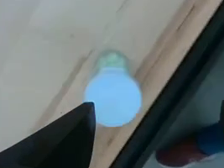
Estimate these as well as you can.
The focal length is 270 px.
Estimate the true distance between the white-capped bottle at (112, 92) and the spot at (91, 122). 0.028 meters
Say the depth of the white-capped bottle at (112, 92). 0.125 meters
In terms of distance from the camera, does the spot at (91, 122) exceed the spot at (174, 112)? no
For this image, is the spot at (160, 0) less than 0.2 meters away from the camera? yes
